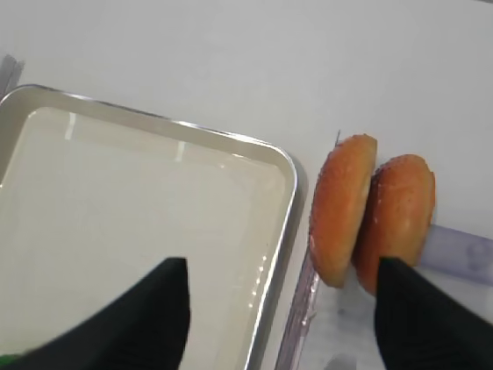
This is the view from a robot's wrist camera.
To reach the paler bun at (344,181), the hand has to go right.
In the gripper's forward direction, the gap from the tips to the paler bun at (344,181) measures 0.107 meters.
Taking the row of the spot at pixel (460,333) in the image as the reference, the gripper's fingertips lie above it.
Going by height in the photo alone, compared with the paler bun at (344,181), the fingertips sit lower.
